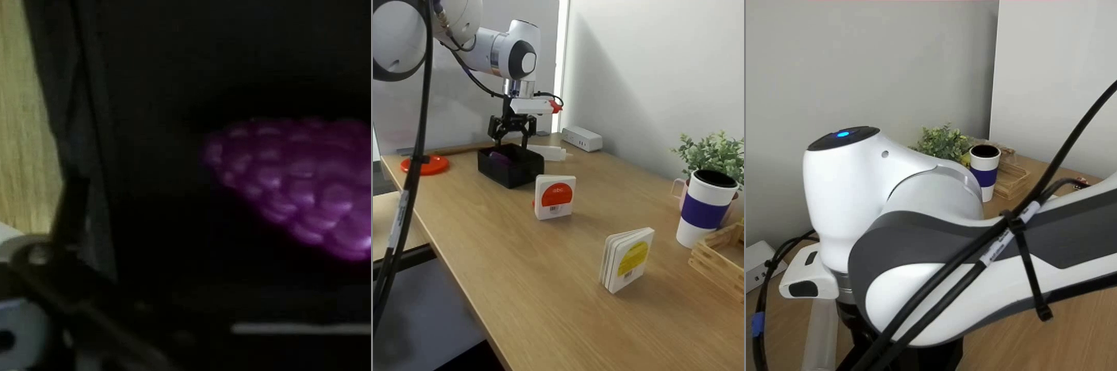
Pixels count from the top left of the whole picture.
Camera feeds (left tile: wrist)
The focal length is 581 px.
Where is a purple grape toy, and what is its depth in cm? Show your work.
Position in the image: (313, 190)
Edges: (294, 240), (324, 120)
Size in the image = √((324 - 294)² + (240 - 120)²) = 124 px
Physical size ≈ 4.2 cm
Distance from the camera = focal length × physical size / size in the image = 581 × 4.2 / 124 = 19.7 cm
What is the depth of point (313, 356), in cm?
9.0
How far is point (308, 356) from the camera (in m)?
0.089
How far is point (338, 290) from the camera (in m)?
0.193
